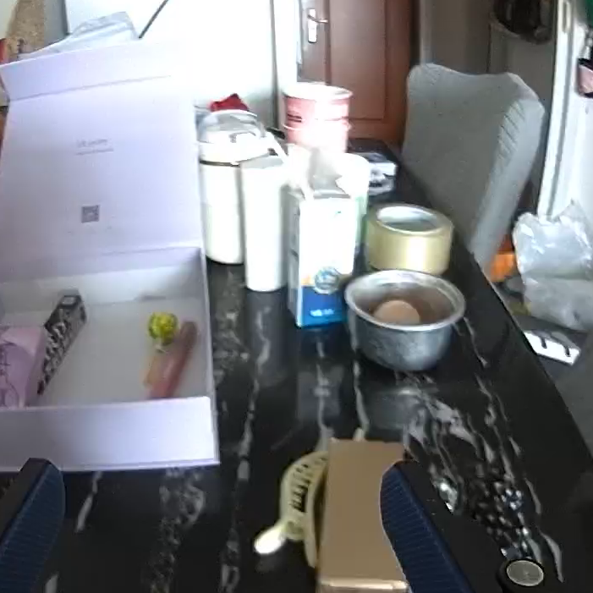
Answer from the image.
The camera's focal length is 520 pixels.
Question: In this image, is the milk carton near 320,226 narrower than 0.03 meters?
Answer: No

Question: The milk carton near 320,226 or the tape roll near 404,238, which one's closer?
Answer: The milk carton

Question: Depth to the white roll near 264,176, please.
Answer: 0.475 meters

